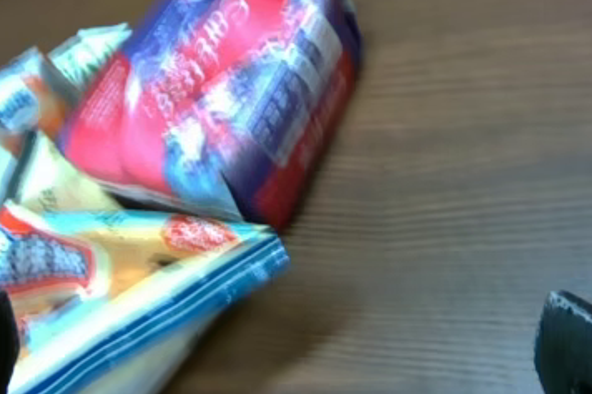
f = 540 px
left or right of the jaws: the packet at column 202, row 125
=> Left.
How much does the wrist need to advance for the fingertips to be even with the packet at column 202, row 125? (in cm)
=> About 14.0 centimeters.
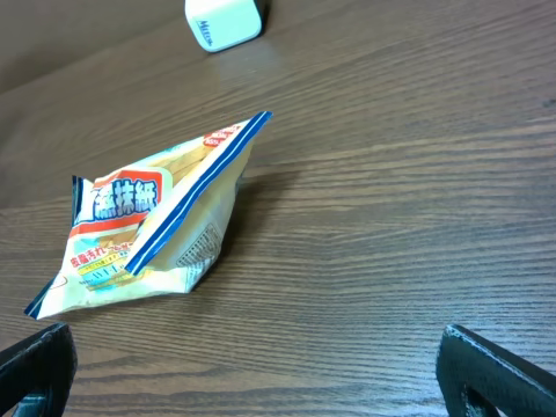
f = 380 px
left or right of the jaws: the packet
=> Left.
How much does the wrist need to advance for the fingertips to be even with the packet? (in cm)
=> About 14.7 centimeters.
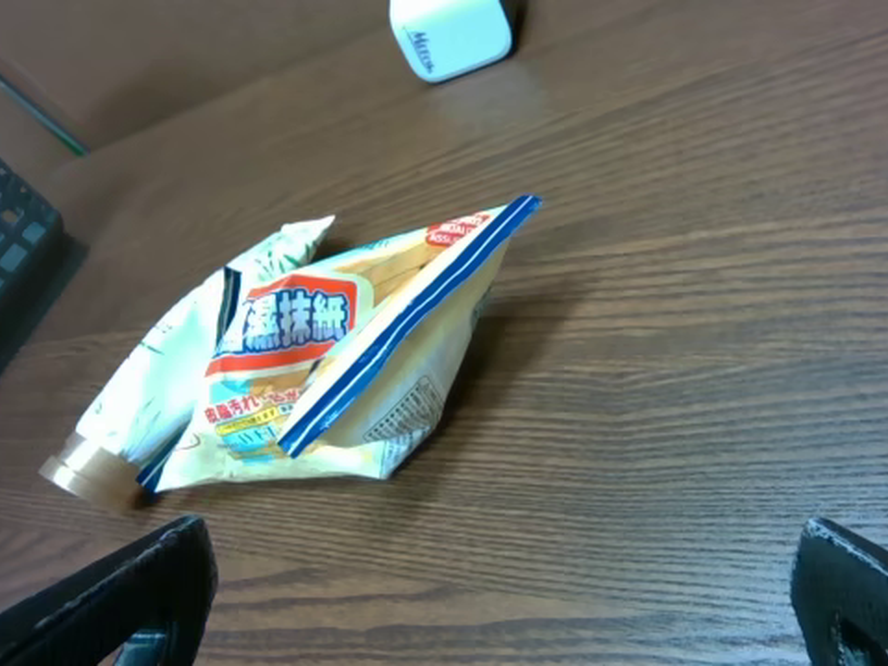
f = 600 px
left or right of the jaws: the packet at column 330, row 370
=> Left.
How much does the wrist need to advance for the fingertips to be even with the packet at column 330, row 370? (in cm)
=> About 12.4 centimeters.
